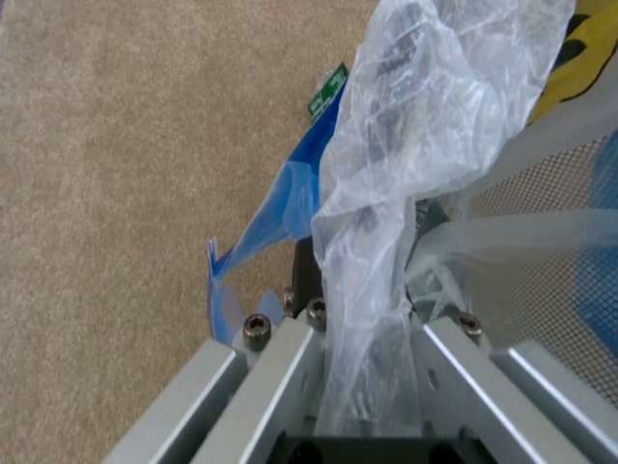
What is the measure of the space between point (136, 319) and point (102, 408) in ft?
0.23

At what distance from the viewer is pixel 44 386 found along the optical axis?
30.6 cm

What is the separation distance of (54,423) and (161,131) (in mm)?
263

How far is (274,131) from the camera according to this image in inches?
16.69

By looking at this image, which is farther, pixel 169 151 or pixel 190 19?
pixel 190 19

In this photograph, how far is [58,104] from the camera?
0.39 metres

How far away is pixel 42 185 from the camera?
0.36 m

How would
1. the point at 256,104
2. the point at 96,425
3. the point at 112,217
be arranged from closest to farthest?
the point at 96,425
the point at 112,217
the point at 256,104

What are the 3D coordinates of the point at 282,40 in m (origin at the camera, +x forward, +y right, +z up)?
(0.470, -0.040, 0.217)

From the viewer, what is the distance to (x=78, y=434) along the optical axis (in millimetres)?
300

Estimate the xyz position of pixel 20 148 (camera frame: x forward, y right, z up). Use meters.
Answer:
(0.367, -0.342, 0.076)

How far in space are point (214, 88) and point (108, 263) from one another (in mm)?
215

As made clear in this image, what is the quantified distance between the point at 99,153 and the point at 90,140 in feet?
0.06

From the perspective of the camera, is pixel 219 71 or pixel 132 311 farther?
pixel 219 71

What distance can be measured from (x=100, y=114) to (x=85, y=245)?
132 millimetres

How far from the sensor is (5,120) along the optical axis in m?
0.37

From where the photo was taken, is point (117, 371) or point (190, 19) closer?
point (117, 371)

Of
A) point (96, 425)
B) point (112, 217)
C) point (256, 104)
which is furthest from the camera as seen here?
point (256, 104)

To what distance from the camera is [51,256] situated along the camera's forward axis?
1.114ft

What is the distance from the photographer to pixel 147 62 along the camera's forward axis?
425mm

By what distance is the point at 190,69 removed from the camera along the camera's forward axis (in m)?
0.43

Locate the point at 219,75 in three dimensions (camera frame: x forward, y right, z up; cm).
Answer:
(43.6, -12.5, 16.5)

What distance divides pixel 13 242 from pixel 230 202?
0.772 feet
